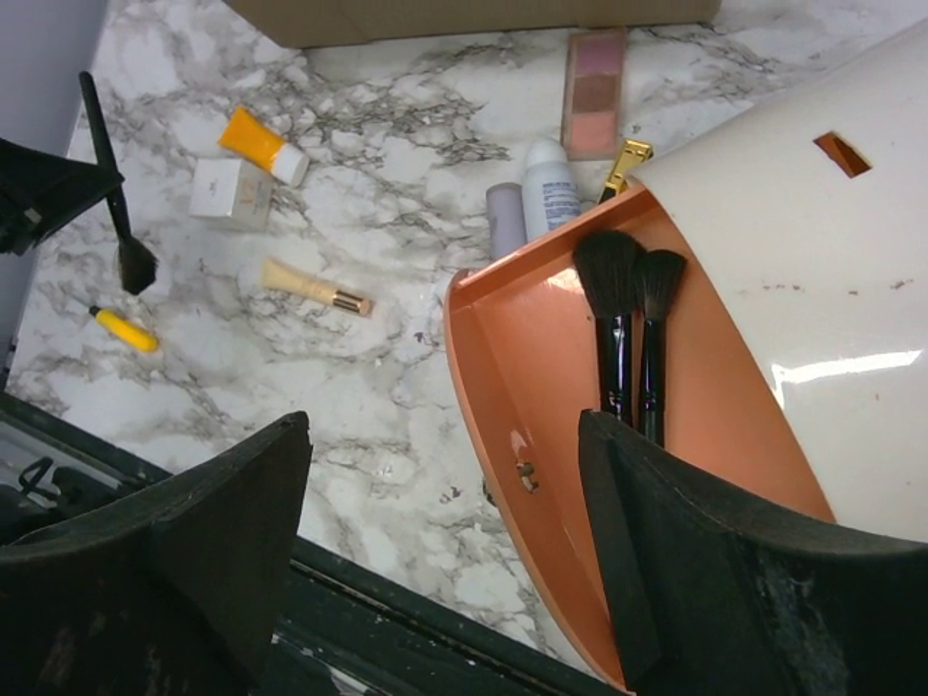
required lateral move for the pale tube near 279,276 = left
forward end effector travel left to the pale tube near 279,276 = 32.5 centimetres
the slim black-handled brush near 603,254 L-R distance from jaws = right 6.7 centimetres
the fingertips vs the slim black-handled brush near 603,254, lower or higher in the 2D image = lower
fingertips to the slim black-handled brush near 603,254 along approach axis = 11.7 centimetres
